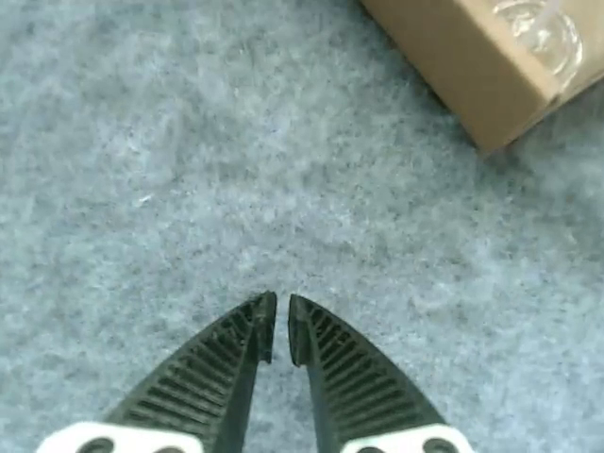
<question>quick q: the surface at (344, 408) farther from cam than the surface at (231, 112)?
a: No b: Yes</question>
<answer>a: No</answer>
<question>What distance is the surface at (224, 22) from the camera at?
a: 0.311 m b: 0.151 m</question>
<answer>b: 0.151 m</answer>
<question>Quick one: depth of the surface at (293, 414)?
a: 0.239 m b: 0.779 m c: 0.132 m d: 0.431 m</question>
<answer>c: 0.132 m</answer>
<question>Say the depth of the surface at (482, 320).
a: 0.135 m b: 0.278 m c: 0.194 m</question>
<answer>a: 0.135 m</answer>
